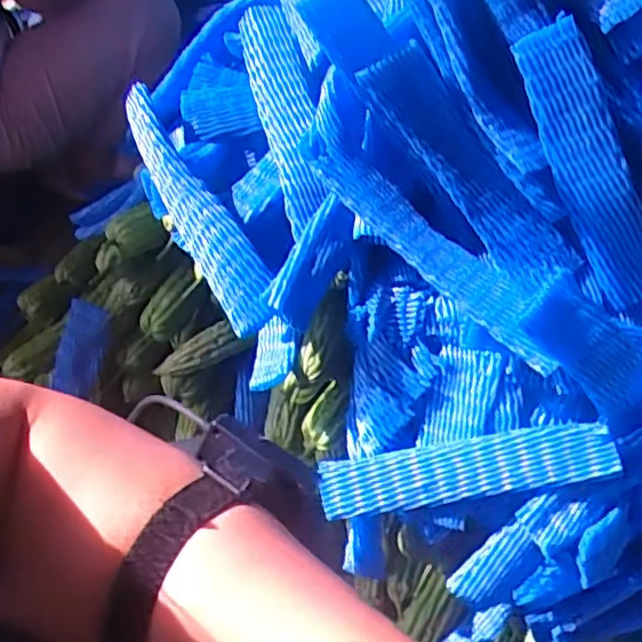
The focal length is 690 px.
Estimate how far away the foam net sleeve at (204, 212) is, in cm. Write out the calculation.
Edges: (130, 90), (265, 323)
Actual span ≈ 23.6 cm
Span in the image = sqrt((265 - 130)^2 + (323 - 90)^2) = 269 px
Depth = focal length * actual span / span in the image = 690 * 23.6 / 269 = 60.5 cm
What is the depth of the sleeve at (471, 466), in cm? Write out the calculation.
Edges: (320, 493), (615, 444)
Actual span ≈ 25.1 cm
Span in the image = sqrt((615 - 320)^2 + (493 - 444)^2) = 299 px
Depth = focal length * actual span / span in the image = 690 * 25.1 / 299 = 57.9 cm
